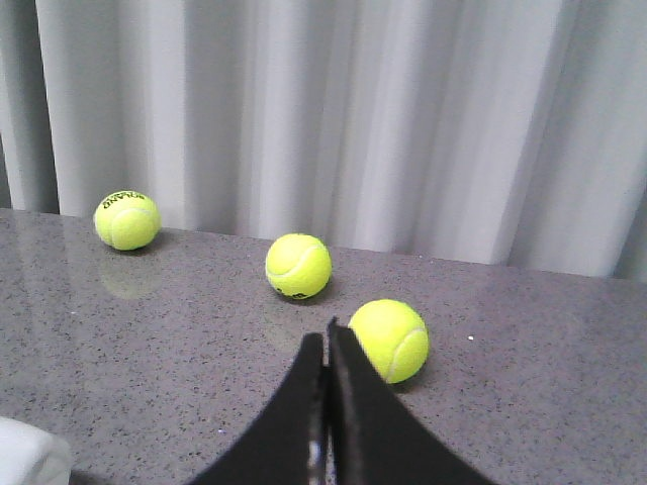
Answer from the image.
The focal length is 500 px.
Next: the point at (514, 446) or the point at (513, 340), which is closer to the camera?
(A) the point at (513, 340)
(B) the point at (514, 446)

(B) the point at (514, 446)

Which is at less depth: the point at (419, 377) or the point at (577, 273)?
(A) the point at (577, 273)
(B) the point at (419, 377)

(B) the point at (419, 377)

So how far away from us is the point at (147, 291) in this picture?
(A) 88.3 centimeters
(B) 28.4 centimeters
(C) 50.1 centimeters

(C) 50.1 centimeters

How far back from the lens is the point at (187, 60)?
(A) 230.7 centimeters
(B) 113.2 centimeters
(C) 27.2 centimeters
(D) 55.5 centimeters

(D) 55.5 centimeters

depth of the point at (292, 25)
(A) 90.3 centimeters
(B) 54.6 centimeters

(B) 54.6 centimeters

